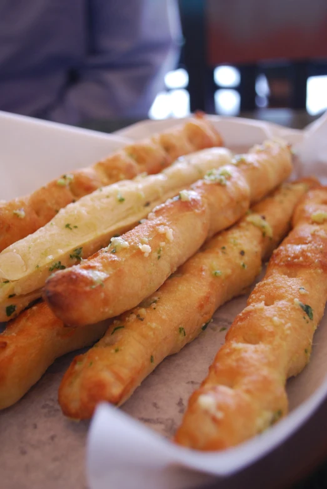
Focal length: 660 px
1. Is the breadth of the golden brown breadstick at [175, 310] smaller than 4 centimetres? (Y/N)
Y
